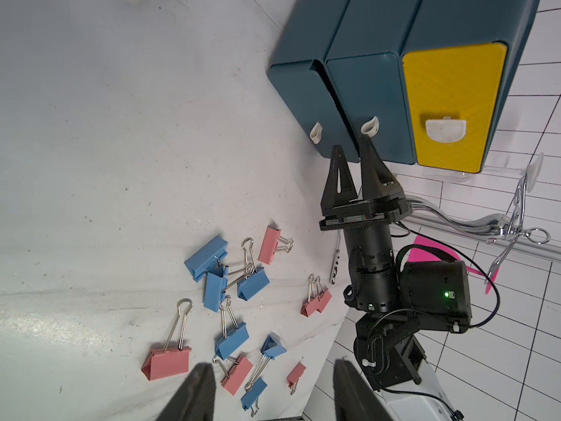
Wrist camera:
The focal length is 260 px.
(1) If this photo were cut into a left photo and a right photo, which one, left or right, would the yellow drawer at pixel (452,77) mostly fit into?
Solution: right
(2) Is the yellow drawer at pixel (452,77) lost if only the left half of the frame is kept?
Solution: yes
